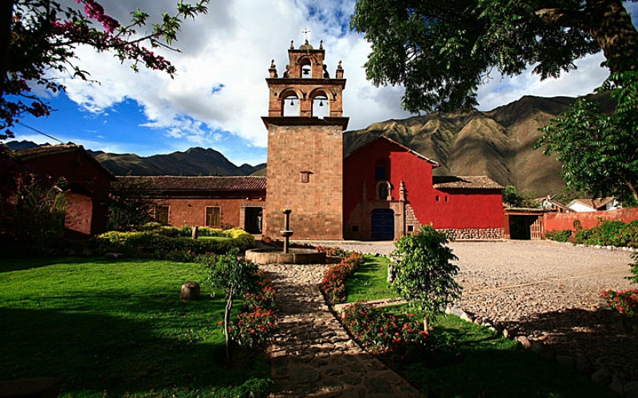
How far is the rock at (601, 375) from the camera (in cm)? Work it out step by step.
Edges: (590, 376), (612, 376)
Actual size: about 24.9 cm
Apparent size = 612 - 590 = 22 px
Focal length: about 300 px
Depth = focal length * actual size / apparent size = 300 * 24.9 / 22 = 339.5 cm
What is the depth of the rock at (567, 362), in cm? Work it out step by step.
Edges: (556, 359), (575, 364)
Actual size: about 25.2 cm
Apparent size = sqrt((575 - 556)^2 + (364 - 359)^2) = 20 px
Depth = focal length * actual size / apparent size = 300 * 25.2 / 20 = 378.0 cm
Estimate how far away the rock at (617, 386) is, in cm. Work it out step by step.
Edges: (608, 385), (624, 393)
Actual size: about 18.9 cm
Apparent size = sqrt((624 - 608)^2 + (393 - 385)^2) = 18 px
Depth = focal length * actual size / apparent size = 300 * 18.9 / 18 = 315.0 cm
